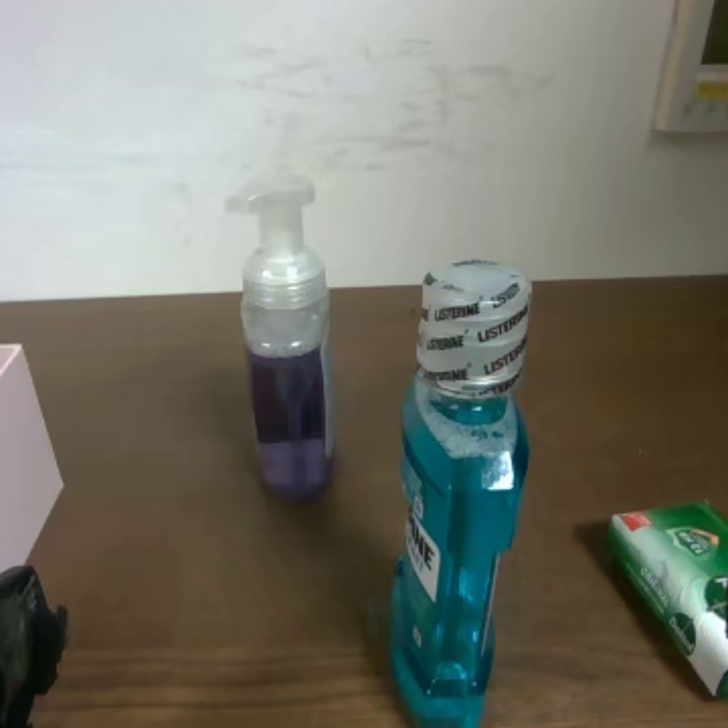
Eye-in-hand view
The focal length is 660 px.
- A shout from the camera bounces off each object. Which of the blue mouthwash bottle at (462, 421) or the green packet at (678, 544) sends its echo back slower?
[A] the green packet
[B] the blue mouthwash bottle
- A
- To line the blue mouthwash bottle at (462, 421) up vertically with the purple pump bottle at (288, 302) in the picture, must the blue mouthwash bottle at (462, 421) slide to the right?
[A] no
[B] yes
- A
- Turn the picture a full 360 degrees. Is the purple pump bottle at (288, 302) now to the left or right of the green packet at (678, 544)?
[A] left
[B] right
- A
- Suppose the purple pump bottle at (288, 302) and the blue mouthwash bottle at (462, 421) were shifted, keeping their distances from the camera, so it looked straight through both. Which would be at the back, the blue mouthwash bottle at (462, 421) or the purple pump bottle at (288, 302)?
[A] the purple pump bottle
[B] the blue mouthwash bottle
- A
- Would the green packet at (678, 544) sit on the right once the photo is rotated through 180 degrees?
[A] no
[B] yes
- A
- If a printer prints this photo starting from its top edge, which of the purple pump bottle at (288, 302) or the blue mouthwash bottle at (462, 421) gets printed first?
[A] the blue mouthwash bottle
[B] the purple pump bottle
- B
